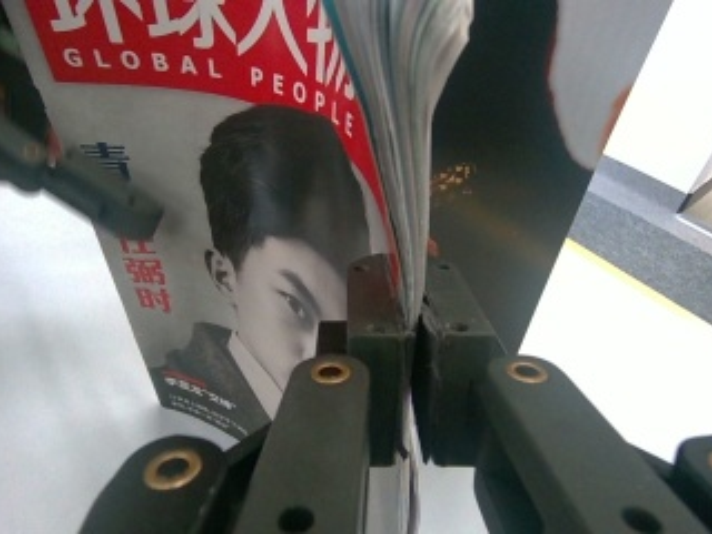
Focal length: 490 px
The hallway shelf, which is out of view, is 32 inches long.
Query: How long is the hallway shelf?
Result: 32 inches
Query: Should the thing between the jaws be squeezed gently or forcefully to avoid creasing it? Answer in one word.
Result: Gently
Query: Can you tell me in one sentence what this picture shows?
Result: A dark robotic gripper is pinching a magazine that stands upright and partly open on a white surface.
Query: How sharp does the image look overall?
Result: Slightly soft and grainy
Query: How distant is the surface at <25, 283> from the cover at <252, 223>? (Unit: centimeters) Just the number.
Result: 30.4
